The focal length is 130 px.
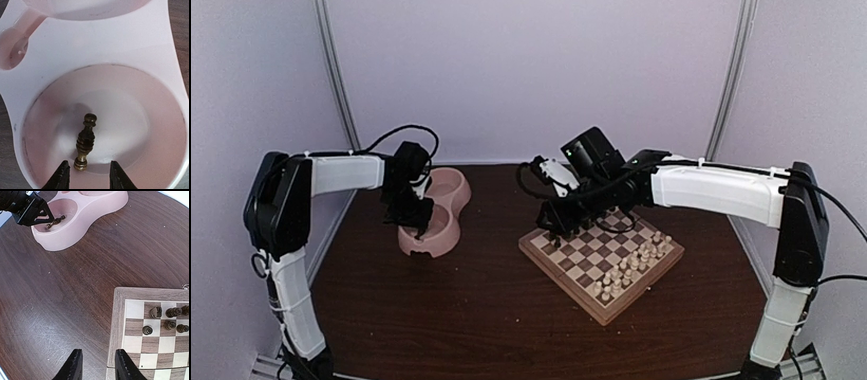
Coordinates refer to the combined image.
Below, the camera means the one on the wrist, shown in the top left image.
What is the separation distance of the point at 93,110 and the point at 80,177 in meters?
0.072

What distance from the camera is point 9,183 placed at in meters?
0.138

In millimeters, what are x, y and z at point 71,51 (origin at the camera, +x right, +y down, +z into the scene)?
(-14, -26, 77)

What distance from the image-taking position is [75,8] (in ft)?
0.389

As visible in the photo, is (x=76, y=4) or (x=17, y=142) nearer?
(x=17, y=142)

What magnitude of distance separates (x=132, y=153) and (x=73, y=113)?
72 mm

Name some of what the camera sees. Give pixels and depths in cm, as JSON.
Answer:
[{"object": "pink double bowl", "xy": [89, 43], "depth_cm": 7.6}]

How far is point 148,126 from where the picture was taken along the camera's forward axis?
11.9 centimetres

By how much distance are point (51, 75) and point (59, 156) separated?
88 millimetres

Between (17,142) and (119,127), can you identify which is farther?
(119,127)

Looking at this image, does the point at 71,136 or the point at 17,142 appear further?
the point at 71,136

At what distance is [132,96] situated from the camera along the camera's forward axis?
118 millimetres

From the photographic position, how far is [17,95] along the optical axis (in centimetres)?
7.9

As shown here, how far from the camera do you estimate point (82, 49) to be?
3.00 inches

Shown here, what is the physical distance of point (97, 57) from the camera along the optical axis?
0.076 metres

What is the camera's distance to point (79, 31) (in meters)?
0.076

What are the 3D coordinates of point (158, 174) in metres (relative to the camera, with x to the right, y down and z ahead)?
(0.056, 0.068, 0.091)

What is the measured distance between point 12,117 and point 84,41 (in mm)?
71
